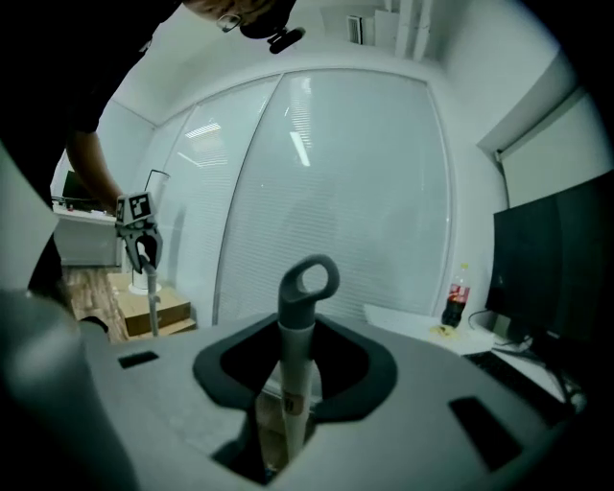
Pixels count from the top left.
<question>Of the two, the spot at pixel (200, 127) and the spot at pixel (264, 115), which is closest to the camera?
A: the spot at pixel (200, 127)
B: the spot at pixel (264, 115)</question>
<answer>B</answer>
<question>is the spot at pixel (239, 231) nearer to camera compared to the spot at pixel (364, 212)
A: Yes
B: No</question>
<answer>B</answer>
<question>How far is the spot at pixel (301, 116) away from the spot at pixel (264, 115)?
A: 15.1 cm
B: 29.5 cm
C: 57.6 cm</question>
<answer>B</answer>
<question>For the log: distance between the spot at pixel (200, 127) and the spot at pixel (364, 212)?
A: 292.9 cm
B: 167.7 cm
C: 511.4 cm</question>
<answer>B</answer>
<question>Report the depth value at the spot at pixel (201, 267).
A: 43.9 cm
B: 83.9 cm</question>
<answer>B</answer>
